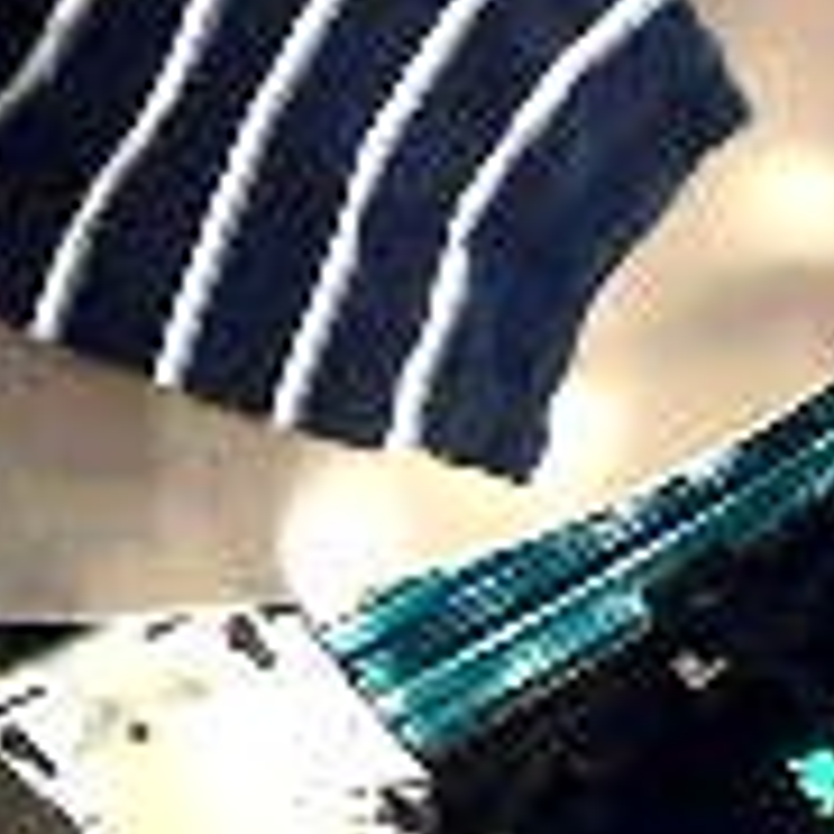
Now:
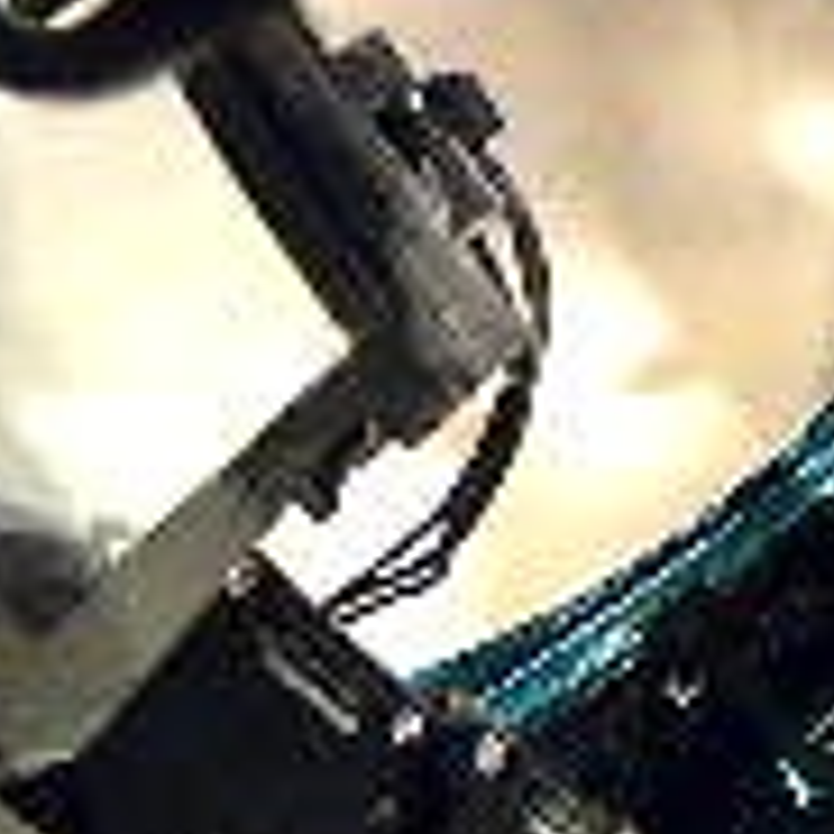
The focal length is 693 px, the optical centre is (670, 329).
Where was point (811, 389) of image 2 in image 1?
out of view
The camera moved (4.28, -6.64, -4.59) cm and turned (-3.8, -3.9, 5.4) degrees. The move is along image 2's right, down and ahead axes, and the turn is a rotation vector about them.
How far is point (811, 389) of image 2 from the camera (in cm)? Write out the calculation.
Match in image 1: out of view, so can't triangulate
Depth ≈ 31.2 cm
